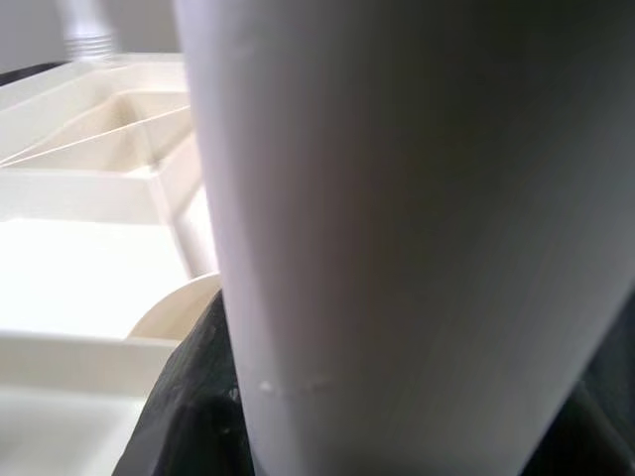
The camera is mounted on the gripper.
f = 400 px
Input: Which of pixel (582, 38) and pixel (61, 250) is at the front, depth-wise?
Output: pixel (582, 38)
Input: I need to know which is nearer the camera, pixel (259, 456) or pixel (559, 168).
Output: pixel (559, 168)
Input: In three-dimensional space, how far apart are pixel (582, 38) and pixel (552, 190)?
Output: roughly 16mm
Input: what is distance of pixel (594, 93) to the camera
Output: roughly 42mm
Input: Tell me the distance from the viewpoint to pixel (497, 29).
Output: roughly 39mm
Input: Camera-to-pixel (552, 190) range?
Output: roughly 46mm
